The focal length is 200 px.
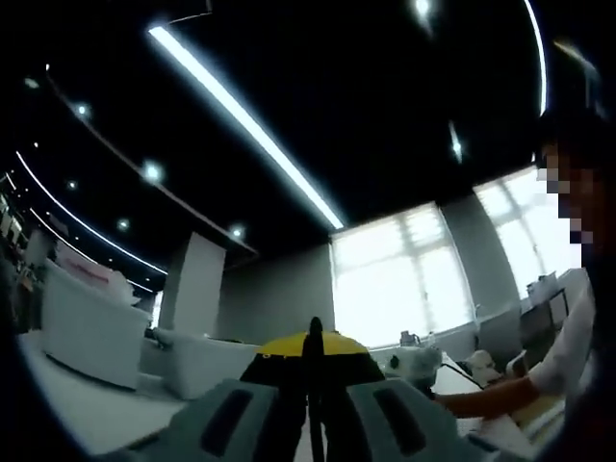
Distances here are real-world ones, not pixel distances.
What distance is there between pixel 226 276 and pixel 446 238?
4.397 m

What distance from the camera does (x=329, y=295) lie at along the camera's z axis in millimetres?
2829

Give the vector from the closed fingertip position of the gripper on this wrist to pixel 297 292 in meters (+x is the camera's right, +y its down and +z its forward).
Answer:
(-0.267, 0.867, 3.020)

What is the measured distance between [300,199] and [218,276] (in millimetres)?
1827

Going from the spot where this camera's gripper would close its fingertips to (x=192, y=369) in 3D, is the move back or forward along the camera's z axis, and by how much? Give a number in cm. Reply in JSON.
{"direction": "forward", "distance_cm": 33.3}

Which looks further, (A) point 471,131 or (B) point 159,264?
(B) point 159,264

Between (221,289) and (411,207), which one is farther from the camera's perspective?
(221,289)

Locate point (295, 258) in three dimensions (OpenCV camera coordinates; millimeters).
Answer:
(-329, 415, 3520)

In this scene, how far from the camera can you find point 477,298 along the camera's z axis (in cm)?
175.1

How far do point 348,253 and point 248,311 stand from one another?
2119 millimetres

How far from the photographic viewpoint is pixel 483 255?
1.934 metres

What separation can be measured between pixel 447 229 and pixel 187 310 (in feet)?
12.419

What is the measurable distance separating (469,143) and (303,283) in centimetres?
334.4

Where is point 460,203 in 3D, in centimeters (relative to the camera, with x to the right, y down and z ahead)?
(218.0, -46.4, 244.1)

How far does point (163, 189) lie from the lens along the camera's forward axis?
6.925 feet

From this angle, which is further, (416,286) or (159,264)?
(159,264)

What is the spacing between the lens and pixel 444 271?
217.0 centimetres

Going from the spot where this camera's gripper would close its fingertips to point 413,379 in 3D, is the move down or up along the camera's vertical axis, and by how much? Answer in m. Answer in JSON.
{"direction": "down", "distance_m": 0.149}

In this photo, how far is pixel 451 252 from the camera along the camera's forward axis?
221.9 centimetres

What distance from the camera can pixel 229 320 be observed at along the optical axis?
140.36 inches

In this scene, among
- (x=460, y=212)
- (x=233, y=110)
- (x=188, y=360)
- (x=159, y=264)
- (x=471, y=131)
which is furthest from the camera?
(x=159, y=264)

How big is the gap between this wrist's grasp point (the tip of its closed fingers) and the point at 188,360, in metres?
0.628

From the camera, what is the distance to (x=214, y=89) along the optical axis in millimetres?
1179

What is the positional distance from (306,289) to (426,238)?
1.951 meters

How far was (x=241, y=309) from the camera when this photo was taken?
11.722ft

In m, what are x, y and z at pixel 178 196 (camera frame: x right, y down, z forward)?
(-1.878, -0.521, 2.307)

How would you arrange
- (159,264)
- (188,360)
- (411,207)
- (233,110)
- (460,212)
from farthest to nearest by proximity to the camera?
(159,264), (411,207), (460,212), (233,110), (188,360)
